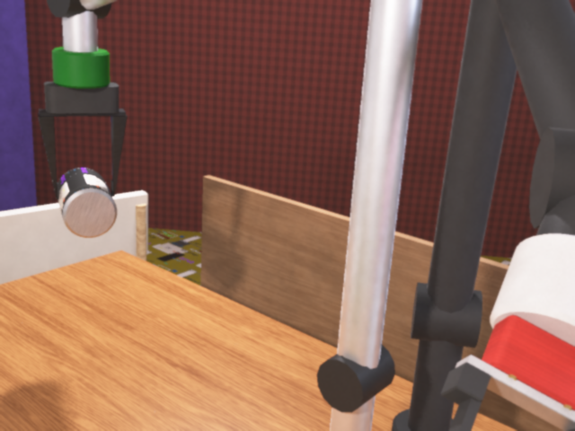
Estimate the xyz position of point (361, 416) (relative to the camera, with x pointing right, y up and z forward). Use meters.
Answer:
(0.077, -0.209, 0.669)

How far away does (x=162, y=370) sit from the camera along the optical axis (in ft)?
3.274

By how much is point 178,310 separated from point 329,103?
2558 millimetres

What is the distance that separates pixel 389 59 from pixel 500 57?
13.5cm

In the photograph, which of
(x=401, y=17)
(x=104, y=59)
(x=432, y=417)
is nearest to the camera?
(x=401, y=17)

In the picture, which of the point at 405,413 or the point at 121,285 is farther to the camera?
the point at 121,285

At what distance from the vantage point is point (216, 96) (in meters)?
3.617

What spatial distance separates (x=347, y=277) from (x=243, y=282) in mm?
981

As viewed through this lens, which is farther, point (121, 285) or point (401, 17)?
point (121, 285)

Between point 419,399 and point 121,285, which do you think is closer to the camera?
point 419,399

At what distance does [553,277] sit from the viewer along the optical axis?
0.373 meters

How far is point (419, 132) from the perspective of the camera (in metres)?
3.598

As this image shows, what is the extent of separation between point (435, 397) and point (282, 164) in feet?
9.719

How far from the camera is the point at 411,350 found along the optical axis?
4.298 ft

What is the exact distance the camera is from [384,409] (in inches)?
36.83

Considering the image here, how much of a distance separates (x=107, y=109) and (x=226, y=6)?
2.754 metres

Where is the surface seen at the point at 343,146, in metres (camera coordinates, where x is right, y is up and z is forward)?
(0.319, 0.390, 3.653)

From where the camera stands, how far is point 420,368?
31.77 inches

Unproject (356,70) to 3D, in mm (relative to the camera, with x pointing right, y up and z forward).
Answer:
(376, 793, 3520)

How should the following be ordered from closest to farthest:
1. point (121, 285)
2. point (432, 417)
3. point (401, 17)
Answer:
point (401, 17) < point (432, 417) < point (121, 285)

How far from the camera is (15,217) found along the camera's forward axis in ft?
4.708

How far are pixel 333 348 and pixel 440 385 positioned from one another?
31.9 centimetres

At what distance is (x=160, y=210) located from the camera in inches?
151.50
